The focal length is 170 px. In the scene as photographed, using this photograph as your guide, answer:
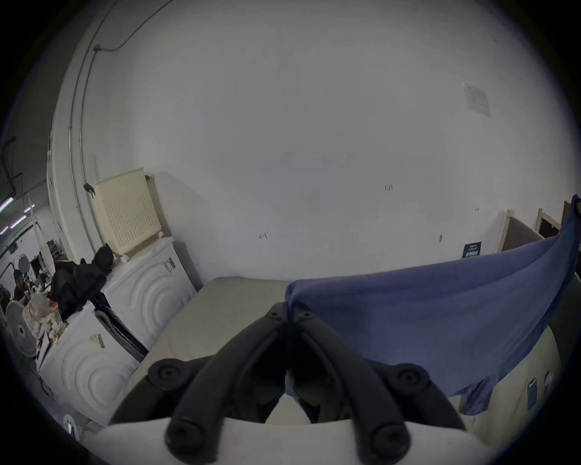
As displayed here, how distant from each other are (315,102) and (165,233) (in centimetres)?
122.5

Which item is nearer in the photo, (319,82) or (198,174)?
(319,82)

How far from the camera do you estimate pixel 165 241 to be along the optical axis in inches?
34.86

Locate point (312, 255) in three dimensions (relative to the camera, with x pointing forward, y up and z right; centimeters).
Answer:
(89.2, -11.6, 11.5)

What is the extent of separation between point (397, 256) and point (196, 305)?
1135 mm

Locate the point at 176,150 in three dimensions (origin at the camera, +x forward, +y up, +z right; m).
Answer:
(0.783, 0.486, -0.666)

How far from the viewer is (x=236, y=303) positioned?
32.06 inches

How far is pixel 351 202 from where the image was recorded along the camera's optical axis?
2.432ft

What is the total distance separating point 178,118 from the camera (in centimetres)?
69.4

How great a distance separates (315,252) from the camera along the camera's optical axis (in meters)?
0.884

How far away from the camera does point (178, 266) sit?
0.959 metres

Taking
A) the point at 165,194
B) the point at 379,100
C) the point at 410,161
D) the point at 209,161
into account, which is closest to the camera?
the point at 379,100

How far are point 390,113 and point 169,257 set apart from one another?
1.403 metres

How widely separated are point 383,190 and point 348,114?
36.7cm

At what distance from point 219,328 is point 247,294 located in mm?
251

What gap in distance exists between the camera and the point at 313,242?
0.861m

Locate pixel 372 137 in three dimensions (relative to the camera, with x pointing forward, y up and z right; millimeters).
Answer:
(601, 405, 347)

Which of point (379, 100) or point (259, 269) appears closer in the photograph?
point (379, 100)

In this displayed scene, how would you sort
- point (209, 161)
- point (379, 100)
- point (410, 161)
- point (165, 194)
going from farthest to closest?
point (165, 194) → point (209, 161) → point (410, 161) → point (379, 100)

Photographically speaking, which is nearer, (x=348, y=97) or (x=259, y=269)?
(x=348, y=97)

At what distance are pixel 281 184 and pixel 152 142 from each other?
95.3cm

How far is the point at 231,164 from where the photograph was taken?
30.34 inches

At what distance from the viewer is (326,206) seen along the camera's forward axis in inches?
30.32
